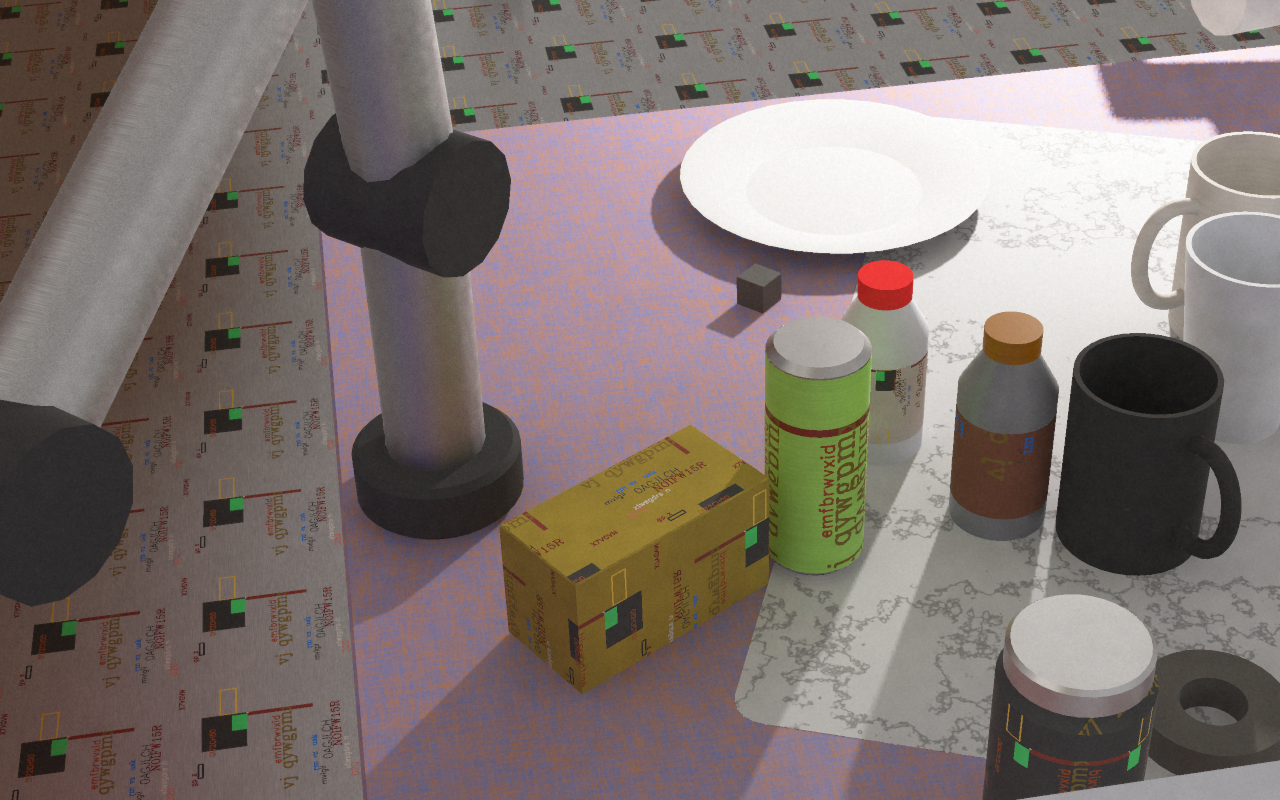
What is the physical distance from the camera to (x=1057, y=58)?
11.786 ft

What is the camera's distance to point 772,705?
3.285 feet

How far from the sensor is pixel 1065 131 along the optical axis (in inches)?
57.42

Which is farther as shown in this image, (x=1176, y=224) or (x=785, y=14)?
(x=785, y=14)

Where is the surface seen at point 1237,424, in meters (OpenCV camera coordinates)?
(0.336, 0.014, 1.149)

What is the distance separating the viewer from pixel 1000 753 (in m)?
0.835

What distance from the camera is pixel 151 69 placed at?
812 mm

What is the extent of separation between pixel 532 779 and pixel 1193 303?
452 mm

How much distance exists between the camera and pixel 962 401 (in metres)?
1.064

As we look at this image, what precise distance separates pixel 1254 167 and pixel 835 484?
1.251 feet

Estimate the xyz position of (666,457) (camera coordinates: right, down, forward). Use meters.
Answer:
(0.014, 0.029, 1.047)

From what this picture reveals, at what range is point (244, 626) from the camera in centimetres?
245.4

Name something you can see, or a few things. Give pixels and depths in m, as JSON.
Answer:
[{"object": "jar", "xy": [1071, 699], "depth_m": 0.794}, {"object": "bottle", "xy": [892, 359], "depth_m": 1.110}]

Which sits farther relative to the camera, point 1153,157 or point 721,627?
point 1153,157

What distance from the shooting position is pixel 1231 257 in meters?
1.157

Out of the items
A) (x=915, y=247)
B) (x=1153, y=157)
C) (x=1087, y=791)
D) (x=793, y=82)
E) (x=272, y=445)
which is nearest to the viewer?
(x=1087, y=791)

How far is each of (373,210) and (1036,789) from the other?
422mm

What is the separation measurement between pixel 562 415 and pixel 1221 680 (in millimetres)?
412
